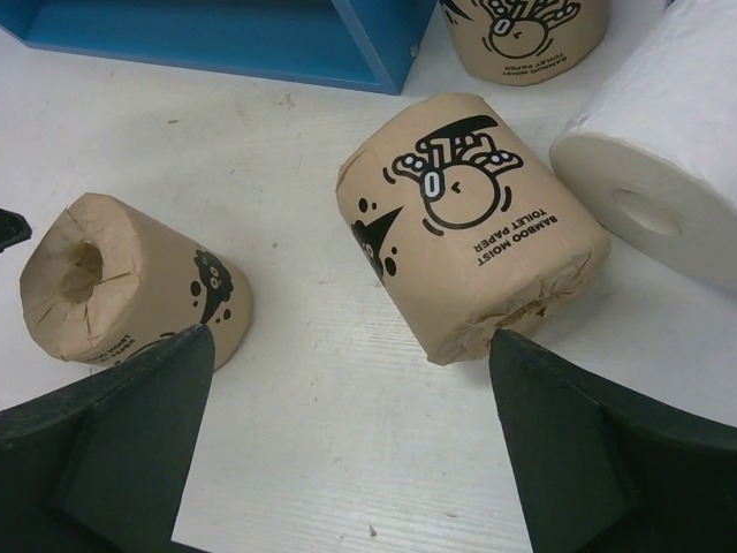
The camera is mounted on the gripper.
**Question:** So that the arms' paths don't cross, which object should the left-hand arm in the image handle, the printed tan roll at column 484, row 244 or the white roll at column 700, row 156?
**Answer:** The printed tan roll

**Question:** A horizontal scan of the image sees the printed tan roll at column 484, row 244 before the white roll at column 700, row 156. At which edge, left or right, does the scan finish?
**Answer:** Right

